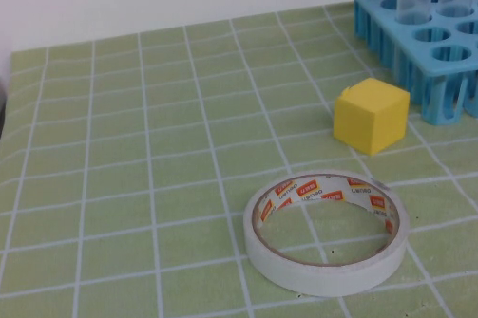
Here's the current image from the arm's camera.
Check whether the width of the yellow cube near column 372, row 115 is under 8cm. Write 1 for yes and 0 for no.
1
